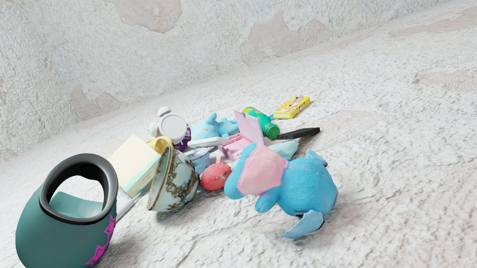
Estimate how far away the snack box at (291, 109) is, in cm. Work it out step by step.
Edge pixels: (278, 118), (305, 96)
Real span ~ 12.4 cm
Span in pixels = sqrt((305 - 278)**2 + (118 - 96)**2) = 35 px
Focal length ~ 340 px
Depth = focal length * real span / span in pixels = 340 * 12.4 / 35 = 120.5 cm
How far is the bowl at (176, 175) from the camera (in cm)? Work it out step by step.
Edge pixels: (174, 148), (157, 211)
Real span ~ 15.7 cm
Span in pixels = sqrt((174 - 157)**2 + (211 - 148)**2) = 65 px
Depth = focal length * real span / span in pixels = 340 * 15.7 / 65 = 82.1 cm
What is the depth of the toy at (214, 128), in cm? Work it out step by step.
Edge pixels: (190, 130), (238, 126)
Real span ~ 16.3 cm
Span in pixels = sqrt((238 - 190)**2 + (130 - 126)**2) = 48 px
Depth = focal length * real span / span in pixels = 340 * 16.3 / 48 = 115.5 cm
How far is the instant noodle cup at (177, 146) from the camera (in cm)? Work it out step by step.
Edge pixels: (156, 136), (191, 136)
Real span ~ 12.8 cm
Span in pixels = 191 - 156 = 35 px
Depth = focal length * real span / span in pixels = 340 * 12.8 / 35 = 124.3 cm
